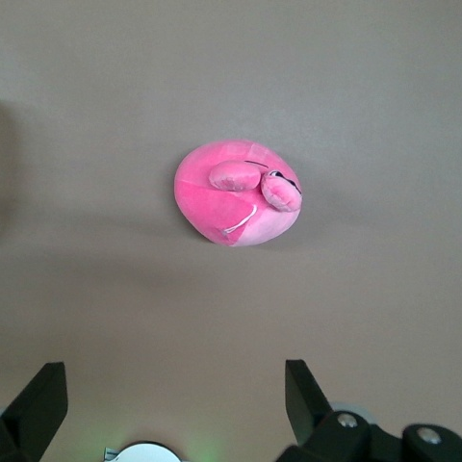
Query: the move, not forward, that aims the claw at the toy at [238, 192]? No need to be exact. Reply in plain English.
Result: The lateral and vertical move bringing the gripper in line with the toy at [238, 192] is 2 inches to the right and 3 inches up.
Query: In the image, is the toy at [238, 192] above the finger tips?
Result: Yes.
